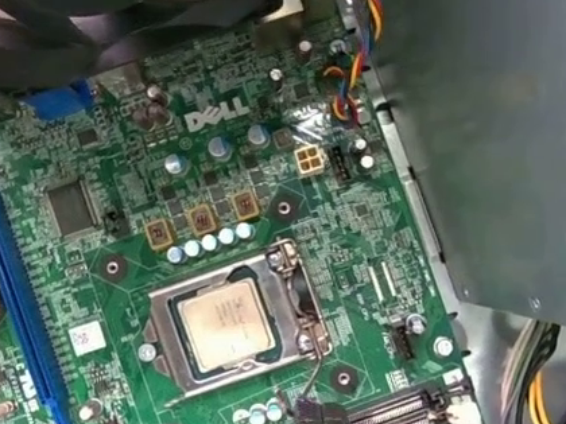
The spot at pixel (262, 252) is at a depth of 22.1 cm.
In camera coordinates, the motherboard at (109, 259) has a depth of 22.3 cm.
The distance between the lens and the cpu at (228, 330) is 21.3 cm.
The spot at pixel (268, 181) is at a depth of 22.6 cm.
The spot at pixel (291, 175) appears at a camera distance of 22.6 cm.
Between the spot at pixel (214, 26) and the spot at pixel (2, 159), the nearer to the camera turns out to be the spot at pixel (214, 26).
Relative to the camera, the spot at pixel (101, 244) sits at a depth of 22.4 cm.
